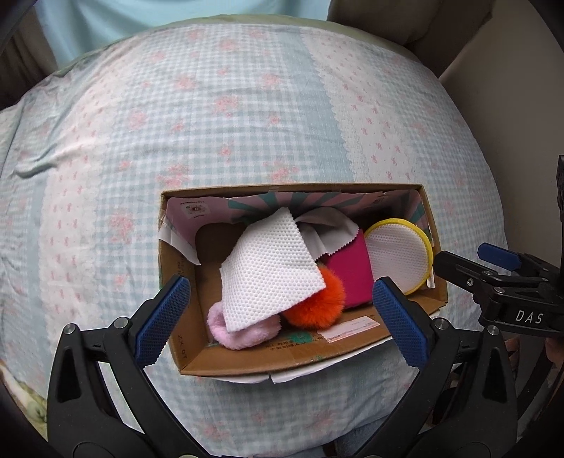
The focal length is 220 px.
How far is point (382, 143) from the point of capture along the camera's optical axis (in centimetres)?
38.0

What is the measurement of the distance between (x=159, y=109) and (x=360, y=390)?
0.593 meters

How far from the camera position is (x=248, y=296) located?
0.651 feet

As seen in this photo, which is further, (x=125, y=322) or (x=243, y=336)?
(x=243, y=336)

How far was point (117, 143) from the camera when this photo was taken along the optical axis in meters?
0.287

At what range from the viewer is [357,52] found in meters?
0.460

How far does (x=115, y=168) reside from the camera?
277mm

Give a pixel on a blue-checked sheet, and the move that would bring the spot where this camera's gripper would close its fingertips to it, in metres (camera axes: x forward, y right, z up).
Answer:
(176, 116), offset (0.189, -0.185, 0.209)

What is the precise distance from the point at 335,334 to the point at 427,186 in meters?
0.349

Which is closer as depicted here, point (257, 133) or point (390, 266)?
point (390, 266)

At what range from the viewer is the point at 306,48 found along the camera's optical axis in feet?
1.386

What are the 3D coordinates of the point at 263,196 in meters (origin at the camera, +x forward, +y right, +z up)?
(0.220, -0.020, 0.020)

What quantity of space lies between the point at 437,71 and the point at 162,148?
1.105 meters

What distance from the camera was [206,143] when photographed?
0.316m

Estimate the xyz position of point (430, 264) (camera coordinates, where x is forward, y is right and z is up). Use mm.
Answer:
(228, 191, -62)

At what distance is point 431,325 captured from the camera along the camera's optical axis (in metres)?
0.066

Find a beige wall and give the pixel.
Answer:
(511, 141)

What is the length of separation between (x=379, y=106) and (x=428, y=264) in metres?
0.359
